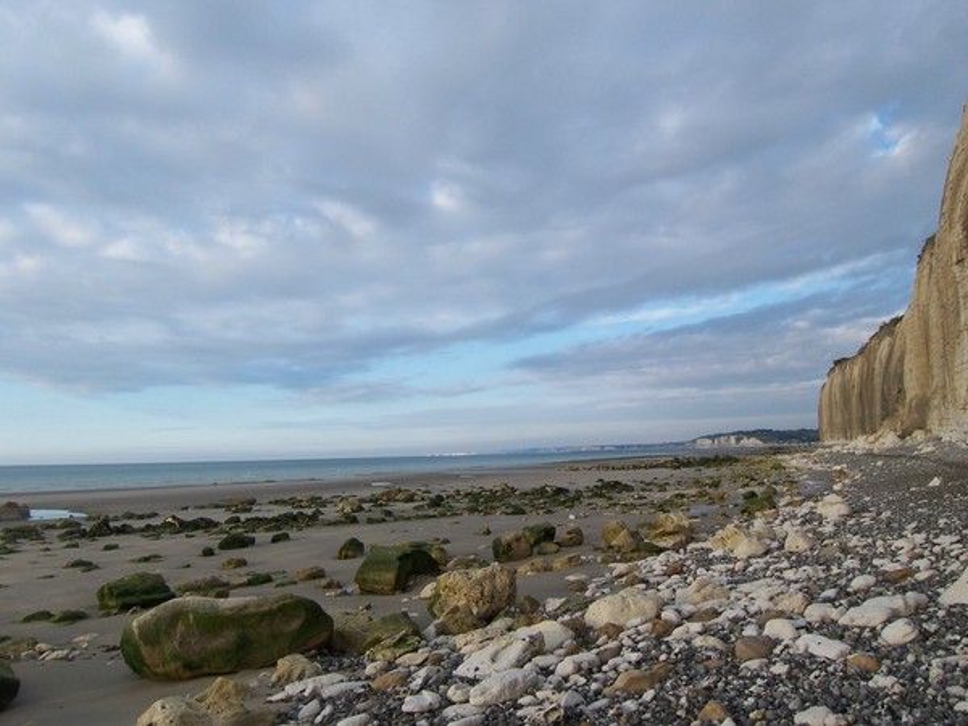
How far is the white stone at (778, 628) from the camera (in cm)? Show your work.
Opposite edges: (764, 625), (798, 633)
Real span ~ 24.3 cm
Span in the image = sqrt((798 - 764)**2 + (633 - 625)**2) = 35 px
Focal length ~ 670 px
Depth = focal length * real span / span in the image = 670 * 24.3 / 35 = 465.2 cm
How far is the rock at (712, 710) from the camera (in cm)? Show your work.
Opposite edges: (696, 715), (728, 715)
Real span ~ 17.3 cm
Span in the image = 728 - 696 = 32 px
Depth = focal length * real span / span in the image = 670 * 17.3 / 32 = 362.2 cm
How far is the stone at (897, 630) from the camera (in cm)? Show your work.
Opposite edges: (880, 632), (919, 632)
Real span ~ 24.8 cm
Span in the image = 919 - 880 = 39 px
Depth = focal length * real span / span in the image = 670 * 24.8 / 39 = 426.1 cm
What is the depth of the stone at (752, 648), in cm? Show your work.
Opposite edges: (733, 647), (775, 646)
Real span ~ 27.7 cm
Span in the image = sqrt((775 - 733)**2 + (647 - 646)**2) = 42 px
Depth = focal length * real span / span in the image = 670 * 27.7 / 42 = 441.9 cm
